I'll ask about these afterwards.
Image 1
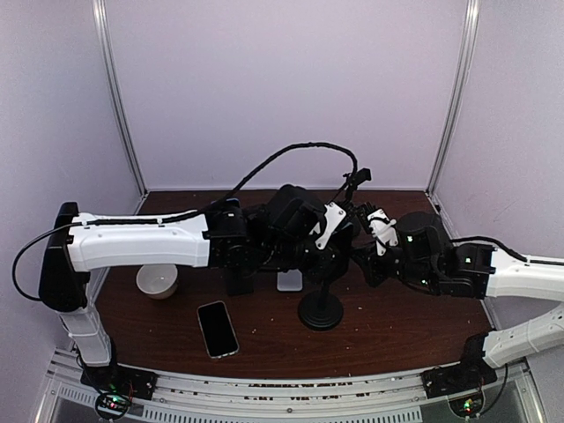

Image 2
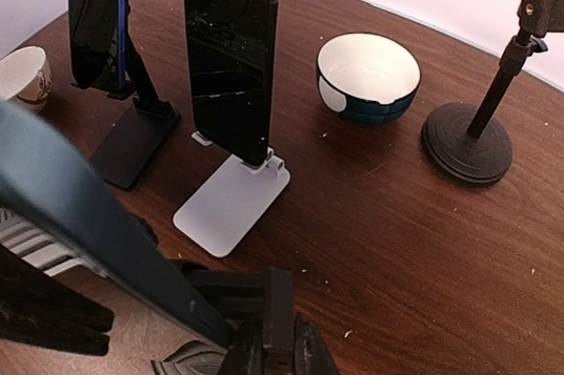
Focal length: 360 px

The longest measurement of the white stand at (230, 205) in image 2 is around 110 millimeters.
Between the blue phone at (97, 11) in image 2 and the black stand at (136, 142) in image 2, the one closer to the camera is the blue phone.
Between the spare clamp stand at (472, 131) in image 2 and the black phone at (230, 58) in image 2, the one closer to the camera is the black phone.
